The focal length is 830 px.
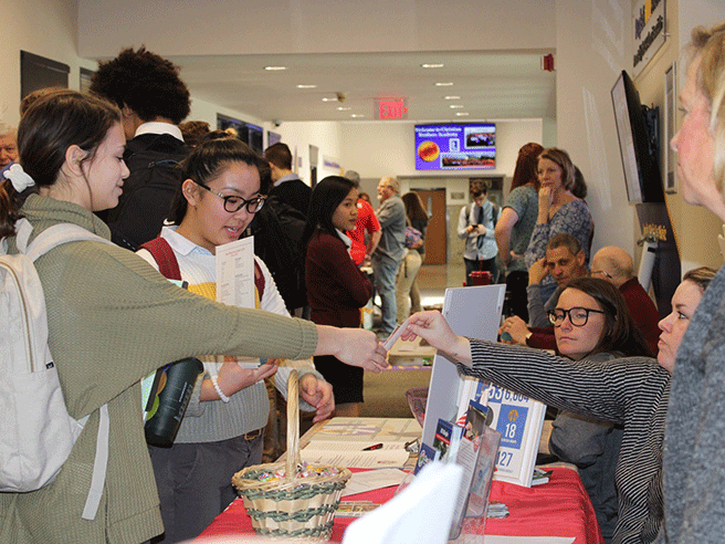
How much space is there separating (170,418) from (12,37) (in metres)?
5.48

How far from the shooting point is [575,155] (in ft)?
21.6

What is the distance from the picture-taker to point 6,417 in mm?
1473

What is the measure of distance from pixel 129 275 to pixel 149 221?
123 cm

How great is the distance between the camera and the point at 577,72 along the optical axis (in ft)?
21.3

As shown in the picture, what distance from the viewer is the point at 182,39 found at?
733 cm

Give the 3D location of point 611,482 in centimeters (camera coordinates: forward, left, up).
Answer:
(261, -79, -67)

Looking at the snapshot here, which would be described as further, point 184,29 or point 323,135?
point 323,135

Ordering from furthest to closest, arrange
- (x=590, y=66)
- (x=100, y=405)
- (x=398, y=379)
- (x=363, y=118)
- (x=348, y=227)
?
1. (x=363, y=118)
2. (x=398, y=379)
3. (x=590, y=66)
4. (x=348, y=227)
5. (x=100, y=405)

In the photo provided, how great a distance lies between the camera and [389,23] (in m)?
7.21

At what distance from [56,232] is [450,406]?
1.07 m

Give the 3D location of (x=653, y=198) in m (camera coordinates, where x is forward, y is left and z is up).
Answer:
(4.04, -1.43, 0.36)

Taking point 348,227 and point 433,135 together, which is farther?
point 433,135

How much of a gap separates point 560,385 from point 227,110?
10900 millimetres

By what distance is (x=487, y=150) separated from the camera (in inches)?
744

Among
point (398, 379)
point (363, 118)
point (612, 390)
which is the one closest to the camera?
point (612, 390)

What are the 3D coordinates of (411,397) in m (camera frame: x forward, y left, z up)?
(2.30, -0.14, -0.35)

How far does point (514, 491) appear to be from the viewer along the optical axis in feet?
6.91

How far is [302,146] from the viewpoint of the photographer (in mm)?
16312

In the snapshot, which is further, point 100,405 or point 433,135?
point 433,135

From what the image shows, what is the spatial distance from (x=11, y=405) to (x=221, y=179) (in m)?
1.03

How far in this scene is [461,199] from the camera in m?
20.0

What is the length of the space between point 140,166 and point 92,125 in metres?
1.06
